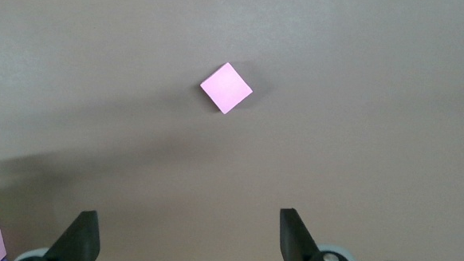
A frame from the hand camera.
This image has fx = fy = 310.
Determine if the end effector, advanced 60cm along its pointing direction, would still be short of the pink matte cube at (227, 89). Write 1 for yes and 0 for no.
0

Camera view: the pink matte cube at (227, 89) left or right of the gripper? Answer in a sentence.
Relative to my fingers, the pink matte cube at (227, 89) is on my right.

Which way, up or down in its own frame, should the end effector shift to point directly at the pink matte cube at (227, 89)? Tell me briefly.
It's up.

